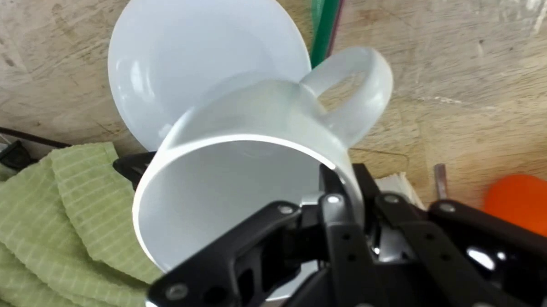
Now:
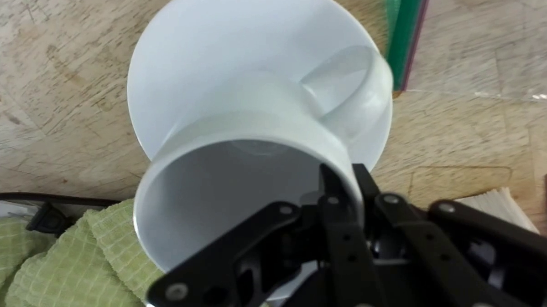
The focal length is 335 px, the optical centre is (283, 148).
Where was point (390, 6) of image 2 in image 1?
[314, 11]
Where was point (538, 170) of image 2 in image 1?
[429, 161]
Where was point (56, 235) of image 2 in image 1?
[17, 170]
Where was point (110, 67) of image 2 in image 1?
[100, 28]
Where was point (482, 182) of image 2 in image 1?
[386, 167]
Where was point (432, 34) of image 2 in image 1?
[345, 36]
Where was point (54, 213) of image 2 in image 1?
[21, 150]
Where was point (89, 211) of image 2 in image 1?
[53, 150]
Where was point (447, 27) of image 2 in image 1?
[356, 32]
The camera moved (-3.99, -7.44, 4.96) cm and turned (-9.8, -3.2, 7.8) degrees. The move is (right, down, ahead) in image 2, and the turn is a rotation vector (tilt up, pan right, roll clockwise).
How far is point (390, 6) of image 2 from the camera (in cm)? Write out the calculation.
Match in image 1: (314, 11)
Lens distortion: small
Without the rotation = (314, 11) rotated by (9.8, 3.2, -7.8) degrees = (312, -67)
Parallax in x = 312 - 390 = -78 px
Pixels from centre = 312 - 283 = 29 px
Depth = (focal length * move right - pixels from centre * move ahead) / parallax = (335 * (-3.99) - 29 * 4.96) / (-78) = (-1336.65 - 143.84) / (-78) = -1480.49 / (-78) = 19.0 cm
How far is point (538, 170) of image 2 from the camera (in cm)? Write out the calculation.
Match in image 1: (429, 161)
Lens distortion: small
Without the rotation = (429, 161) rotated by (9.8, 3.2, -7.8) degrees = (450, 81)
Parallax in y = 81 - 170 = -89 px
Pixels from centre = 81 - 148 = -67 px
Depth = (focal length * move down - pixels from centre * move ahead) / parallax = (335 * (-7.44) - (-67) * 4.96) / (-89) = (-2492.4 - (-332.32)) / (-89) = -2160.08 / (-89) = 24.3 cm
